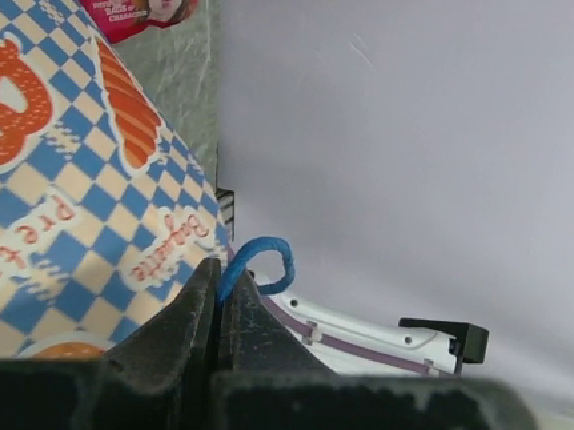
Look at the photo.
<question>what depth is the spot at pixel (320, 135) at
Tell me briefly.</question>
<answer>Close to 32.1 in.</answer>
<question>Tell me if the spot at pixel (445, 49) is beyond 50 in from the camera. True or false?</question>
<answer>False</answer>
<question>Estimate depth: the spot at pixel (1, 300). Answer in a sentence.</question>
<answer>The camera is 6.0 in from the spot at pixel (1, 300).</answer>
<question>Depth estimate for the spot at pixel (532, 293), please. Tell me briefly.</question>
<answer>31.5 in, roughly.</answer>
